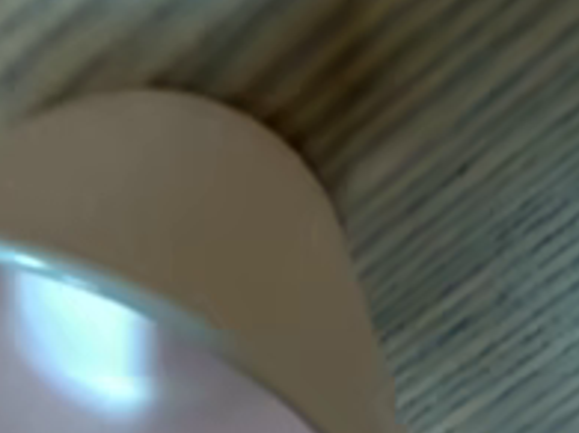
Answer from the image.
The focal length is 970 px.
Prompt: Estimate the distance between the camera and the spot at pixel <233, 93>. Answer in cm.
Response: 14.1 cm

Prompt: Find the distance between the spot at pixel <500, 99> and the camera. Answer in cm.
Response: 14.0 cm

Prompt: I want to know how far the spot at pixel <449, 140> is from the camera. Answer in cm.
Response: 14.2 cm

